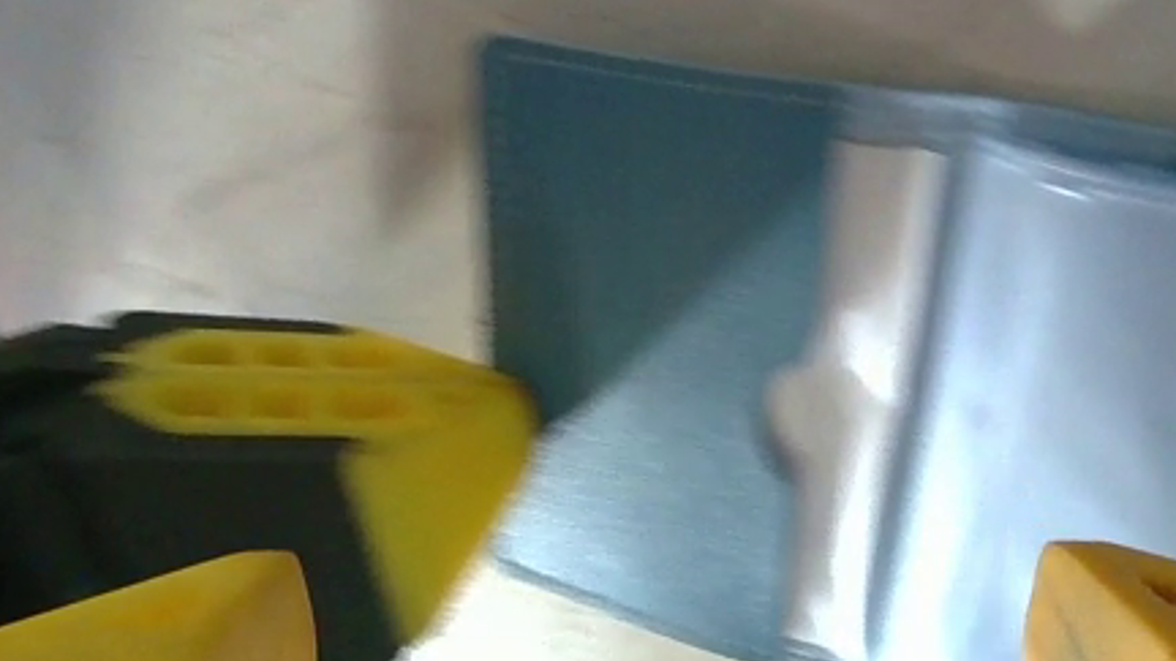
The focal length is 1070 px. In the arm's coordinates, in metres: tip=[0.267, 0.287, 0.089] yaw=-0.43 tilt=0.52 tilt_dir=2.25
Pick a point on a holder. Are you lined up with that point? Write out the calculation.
Holder: pixel (662, 284)
Spot straight below the gripper: (896, 330)
Error right in the image ≈ -0.038 m
Error up in the image ≈ 0.002 m
Image right, in the arm's axes = (cos(yaw), sin(yaw)) = (cos(-0.43), sin(-0.43)) = (0.909, -0.417)
Image up, in the arm's axes = (-sin(yaw), cos(yaw)) = (0.417, 0.909)
Move = error right * image right + error up * image up = -0.038 * (0.909, -0.417) + 0.002 * (0.417, 0.909) = (-0.034, 0.018) m
Goal = tip + move = (0.267, 0.287) + (-0.034, 0.018) = (0.233, 0.305) m
Distance to move = sqrt((-0.034)^2 + 0.018^2) = 0.038 m
Lined up (within 0.02 m)? 0.038 >= 0.02, so no
